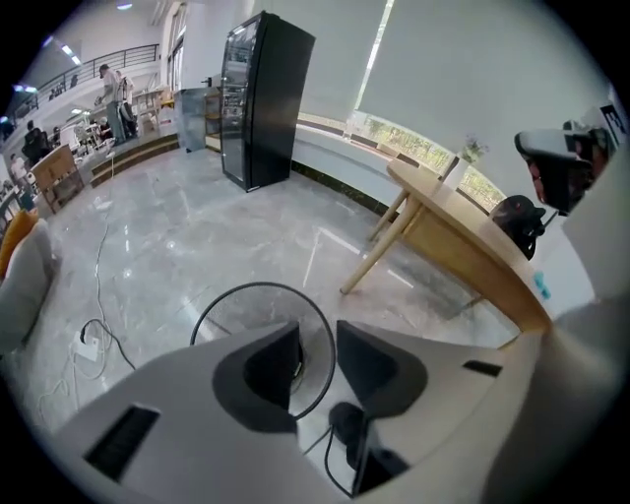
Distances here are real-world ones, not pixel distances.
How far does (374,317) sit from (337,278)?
221mm

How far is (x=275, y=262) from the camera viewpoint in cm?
61.0

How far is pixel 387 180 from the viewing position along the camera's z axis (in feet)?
2.887

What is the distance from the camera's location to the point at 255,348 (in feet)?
0.220

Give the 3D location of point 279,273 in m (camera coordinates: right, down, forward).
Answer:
(-0.144, 0.089, 0.580)

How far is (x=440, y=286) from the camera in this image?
71.2 centimetres

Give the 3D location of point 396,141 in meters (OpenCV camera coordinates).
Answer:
(0.612, -0.830, 0.887)

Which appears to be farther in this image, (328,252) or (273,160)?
(273,160)

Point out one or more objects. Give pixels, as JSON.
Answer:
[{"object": "oval wooden table", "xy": [463, 246]}]

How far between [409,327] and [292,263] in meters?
0.567

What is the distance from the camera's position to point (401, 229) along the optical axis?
358mm

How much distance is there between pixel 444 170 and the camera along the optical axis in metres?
0.811

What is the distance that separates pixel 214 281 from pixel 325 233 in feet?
1.872

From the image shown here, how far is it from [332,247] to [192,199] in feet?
3.045

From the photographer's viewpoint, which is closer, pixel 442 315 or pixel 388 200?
pixel 442 315

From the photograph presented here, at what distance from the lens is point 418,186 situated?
0.283 m

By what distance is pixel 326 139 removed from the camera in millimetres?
949

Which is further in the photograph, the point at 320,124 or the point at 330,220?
the point at 320,124
